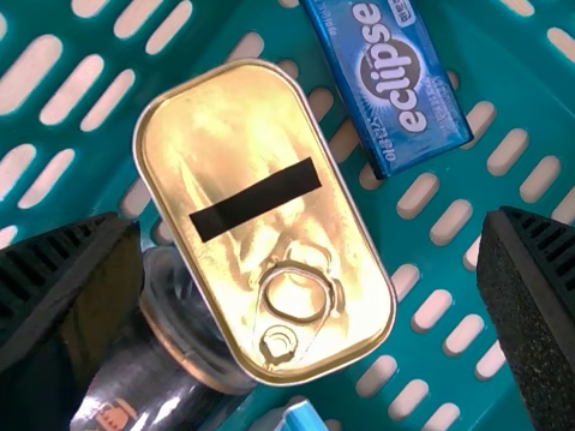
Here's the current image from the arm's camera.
1. How wide is the gold tin, for grasping purposes (cm)?
6 cm
2. The gold tin is how far from the camera (cm)?
15 cm
3. Depth of the blue packet seen at [388, 72] from the viewer (cm)?
17 cm
4. Need the gold tin's length. Give it in cm.
10 cm
